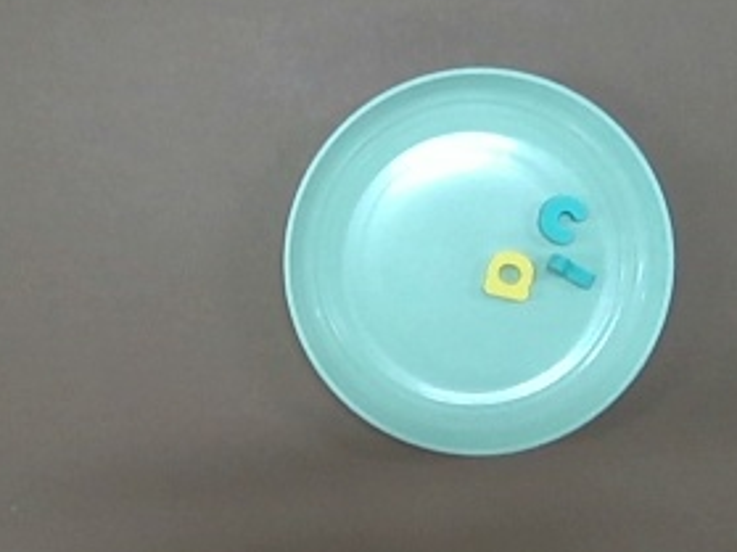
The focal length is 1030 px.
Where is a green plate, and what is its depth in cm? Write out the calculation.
Position in the image: (431, 180)
Opposite edges: (286, 261), (672, 261)
Size in the image = 672 - 286 = 386 px
True size ≈ 19.5 cm
Depth = focal length * true size / size in the image = 1030 * 19.5 / 386 = 52.0 cm
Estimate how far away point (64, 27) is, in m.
0.549
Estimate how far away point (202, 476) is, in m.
0.556
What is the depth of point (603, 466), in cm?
54.6
